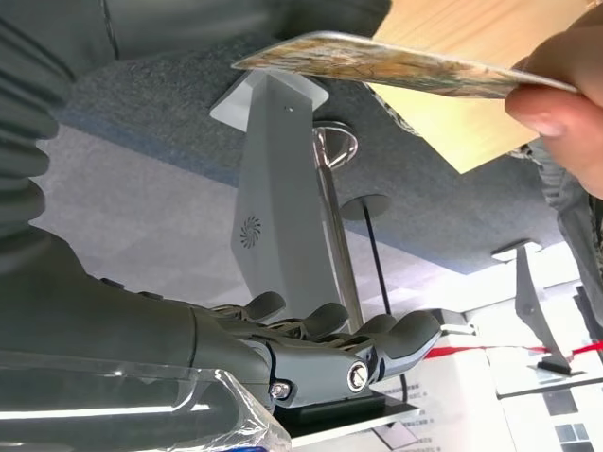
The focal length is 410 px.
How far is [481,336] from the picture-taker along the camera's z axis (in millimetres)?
5296

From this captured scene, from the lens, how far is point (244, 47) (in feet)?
4.119

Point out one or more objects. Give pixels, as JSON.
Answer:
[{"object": "ID card", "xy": [406, 67]}]

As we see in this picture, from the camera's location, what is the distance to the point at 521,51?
36.4 centimetres

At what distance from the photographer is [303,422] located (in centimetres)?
82.5

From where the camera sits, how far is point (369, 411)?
94.9cm
